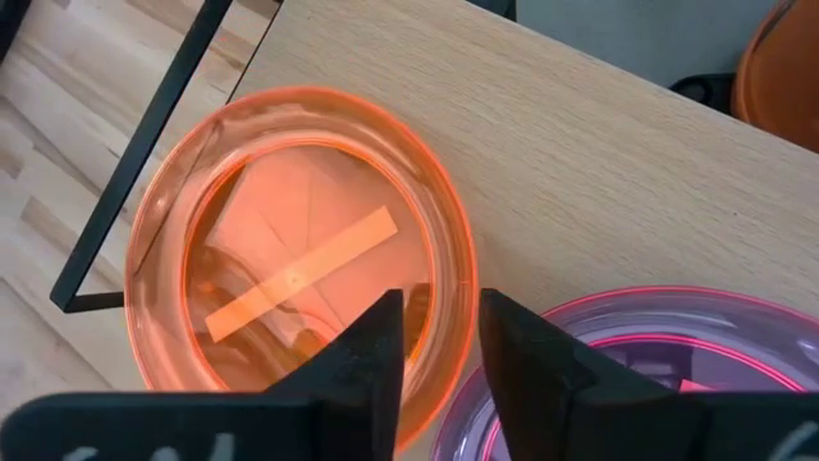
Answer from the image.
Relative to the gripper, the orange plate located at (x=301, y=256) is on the left.
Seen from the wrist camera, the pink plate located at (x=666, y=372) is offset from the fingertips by eight centimetres right.
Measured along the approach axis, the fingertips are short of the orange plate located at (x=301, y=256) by seven centimetres.
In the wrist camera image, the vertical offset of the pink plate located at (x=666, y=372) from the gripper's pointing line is four centimetres down.
